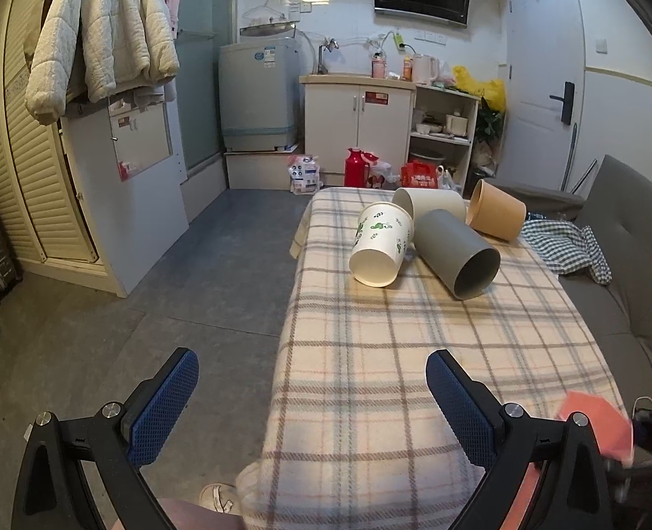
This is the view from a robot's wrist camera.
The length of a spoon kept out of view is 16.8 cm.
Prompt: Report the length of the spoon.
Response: 16.8 cm

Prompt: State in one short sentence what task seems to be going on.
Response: Someone seems to be using grippers to handle cups on a table.

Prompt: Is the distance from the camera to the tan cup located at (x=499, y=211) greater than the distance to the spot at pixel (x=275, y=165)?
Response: no

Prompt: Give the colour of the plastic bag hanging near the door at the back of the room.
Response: Yellow

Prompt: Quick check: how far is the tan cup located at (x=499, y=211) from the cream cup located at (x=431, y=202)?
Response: 13.0 centimeters

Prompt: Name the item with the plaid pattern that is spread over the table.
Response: A tablecloth

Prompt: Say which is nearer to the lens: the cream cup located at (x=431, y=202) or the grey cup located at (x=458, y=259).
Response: the grey cup

